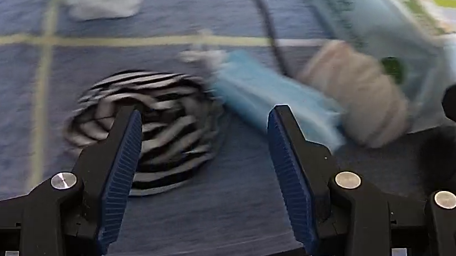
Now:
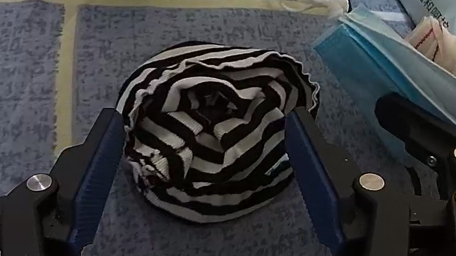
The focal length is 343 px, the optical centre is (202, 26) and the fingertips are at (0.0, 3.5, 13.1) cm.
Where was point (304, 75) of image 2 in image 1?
[209, 91]
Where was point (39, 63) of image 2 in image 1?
[23, 86]
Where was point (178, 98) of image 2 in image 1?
[107, 108]
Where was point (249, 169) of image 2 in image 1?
[161, 156]
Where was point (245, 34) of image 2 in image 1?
[174, 63]
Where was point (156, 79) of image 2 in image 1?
[96, 96]
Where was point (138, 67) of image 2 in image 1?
[87, 88]
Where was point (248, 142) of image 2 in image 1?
[164, 138]
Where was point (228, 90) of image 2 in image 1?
[144, 103]
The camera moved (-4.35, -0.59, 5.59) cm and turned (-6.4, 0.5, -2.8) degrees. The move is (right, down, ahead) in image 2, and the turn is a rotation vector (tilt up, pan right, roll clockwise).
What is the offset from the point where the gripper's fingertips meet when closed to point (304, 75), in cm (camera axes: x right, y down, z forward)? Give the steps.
Same point in image 1: (209, 91)
Lens distortion: small
Corrected for the turn = (209, 91) rotated by (6.4, -0.5, 2.8) degrees = (204, 52)
Shift in x = 204 − 304 = -100 px
Pixels from centre = 204 − 202 = 2 px
Depth = (focal length × move right − pixels from centre × move ahead) / shift = (343 × (-4.35) − 2 × 5.59) / (-100) = (-1492.05 − 11.18) / (-100) = -1503.23 / (-100) = 15.0 cm
Right of the camera ≈ 4.6 cm
Down from the camera ≈ 2.2 cm
From the fingertips = (right, down, depth) − fingertips = (4.6, 2.2, 15.0) − (0.0, 3.5, 13.1) = (4.6, -1.3, 1.9) cm
Between the fingers? no
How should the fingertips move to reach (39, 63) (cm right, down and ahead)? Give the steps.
Same point in image 1: (23, 86)
Lens distortion: too large to triangulate
Depth ≈ 13.7 cm
Right of the camera ≈ -7.1 cm
Down from the camera ≈ 1.6 cm
From the fingertips = (right, down, depth) − fingertips = (-7.1, 1.6, 13.7) − (0.0, 3.5, 13.1) = (-7.1, -1.9, 0.6) cm
Between the fingers? no
